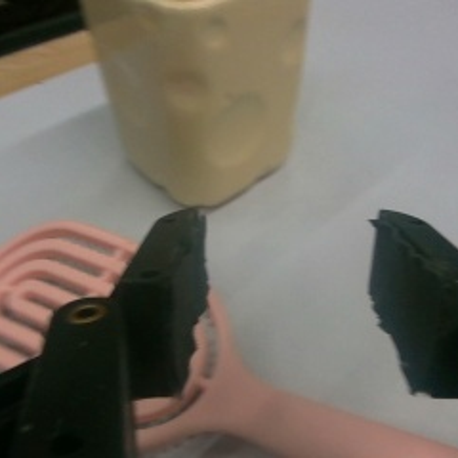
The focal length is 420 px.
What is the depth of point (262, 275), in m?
0.20
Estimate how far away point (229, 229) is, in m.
0.22
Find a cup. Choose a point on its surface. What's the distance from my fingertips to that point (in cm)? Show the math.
Where the fingertips would meet: pixel (285, 257), depth ≈ 11.4 cm
Cup: pixel (199, 94), depth ≈ 17.0 cm
Ahead = object depth − fingertip depth = 17.0 − 11.4 = 5.6 cm
Right of the fingertips ≈ -3.0 cm
Down from the fingertips ≈ -6.3 cm
Straight-line distance = √(ahead² + right² + down²) = √(5.6² + (-3.0)² + (-6.3)²) = 8.9 cm
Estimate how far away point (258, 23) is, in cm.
16.5
